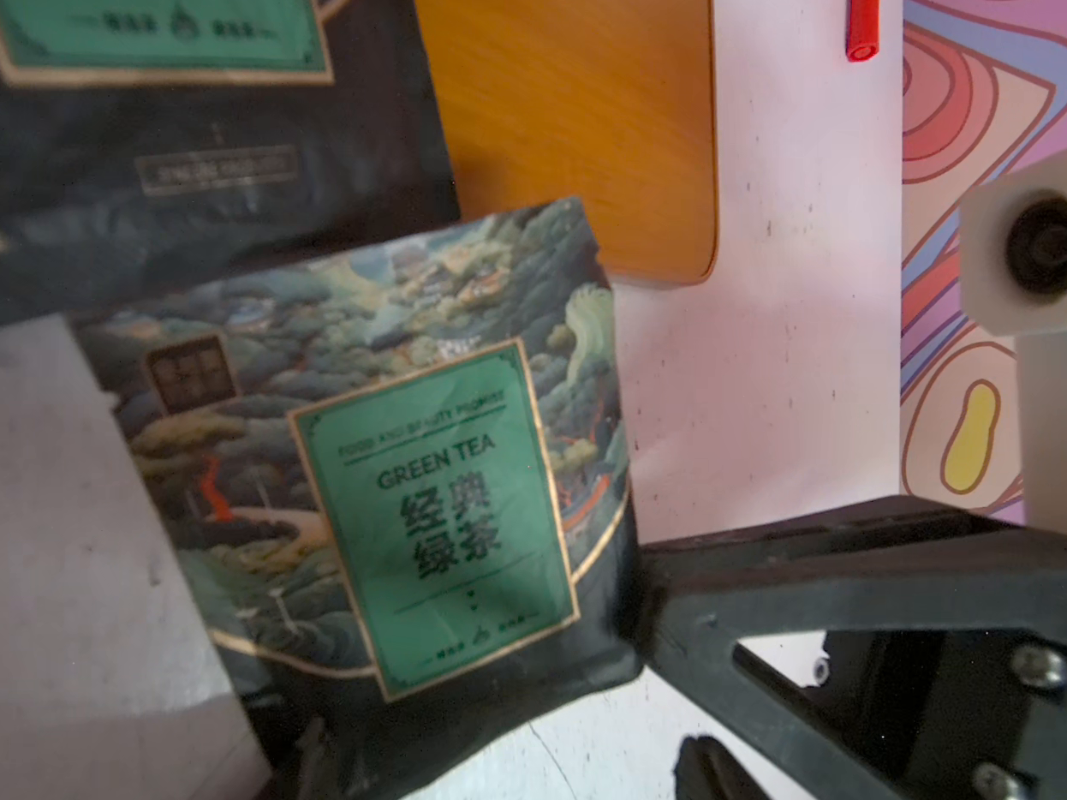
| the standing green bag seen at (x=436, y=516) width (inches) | 3.0 |
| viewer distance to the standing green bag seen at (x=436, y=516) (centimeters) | 9.4 |
